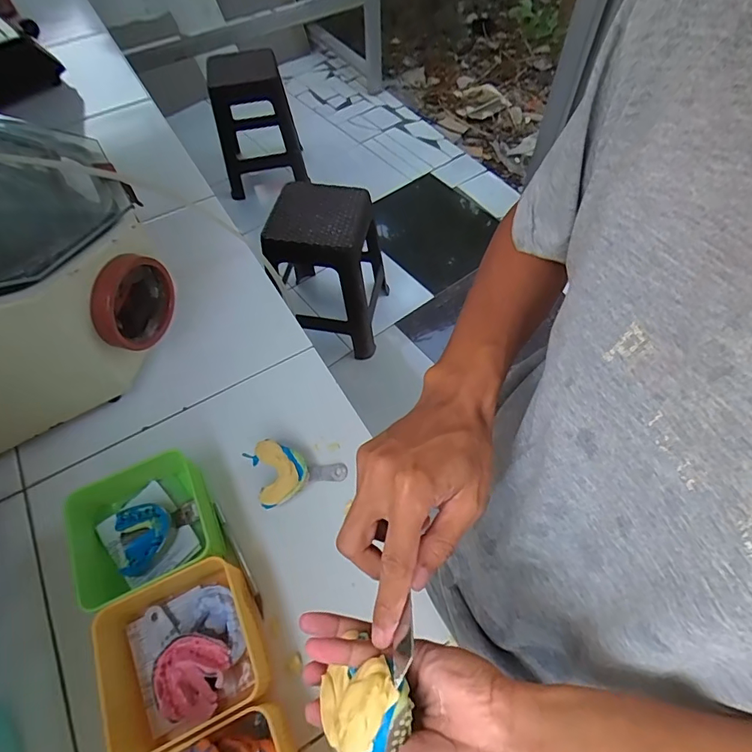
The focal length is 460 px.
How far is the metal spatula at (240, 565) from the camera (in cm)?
51.3
